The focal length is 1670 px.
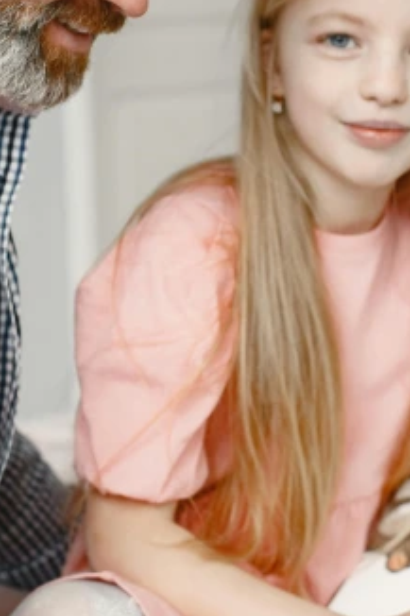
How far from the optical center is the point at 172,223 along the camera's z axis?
1.50m

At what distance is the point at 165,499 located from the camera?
1.41 m

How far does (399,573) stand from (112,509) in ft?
0.83

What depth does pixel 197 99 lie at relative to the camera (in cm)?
414

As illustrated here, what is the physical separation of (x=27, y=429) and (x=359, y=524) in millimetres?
679

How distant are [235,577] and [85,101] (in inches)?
97.2

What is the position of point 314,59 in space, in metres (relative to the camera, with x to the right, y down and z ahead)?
(0.10, -0.23, 1.53)

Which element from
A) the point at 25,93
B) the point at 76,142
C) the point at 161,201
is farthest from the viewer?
the point at 76,142

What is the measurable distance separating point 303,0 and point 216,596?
55cm

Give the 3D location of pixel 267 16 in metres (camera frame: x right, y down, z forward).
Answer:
(0.06, -0.28, 1.59)

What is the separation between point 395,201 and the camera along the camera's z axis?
1684 millimetres

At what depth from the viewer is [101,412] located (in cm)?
144

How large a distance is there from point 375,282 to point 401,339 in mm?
60

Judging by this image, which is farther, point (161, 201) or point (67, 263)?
point (67, 263)

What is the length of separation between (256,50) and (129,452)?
16.6 inches

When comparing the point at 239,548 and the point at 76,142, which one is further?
the point at 76,142

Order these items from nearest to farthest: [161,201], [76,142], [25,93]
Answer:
[25,93], [161,201], [76,142]

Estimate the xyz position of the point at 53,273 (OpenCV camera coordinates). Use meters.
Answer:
(-0.34, -0.08, 3.73)

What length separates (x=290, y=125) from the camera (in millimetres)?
1576

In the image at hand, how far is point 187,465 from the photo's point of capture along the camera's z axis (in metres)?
1.42

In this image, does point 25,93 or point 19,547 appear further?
point 19,547

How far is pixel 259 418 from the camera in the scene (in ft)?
4.84

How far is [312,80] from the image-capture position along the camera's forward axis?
152 centimetres
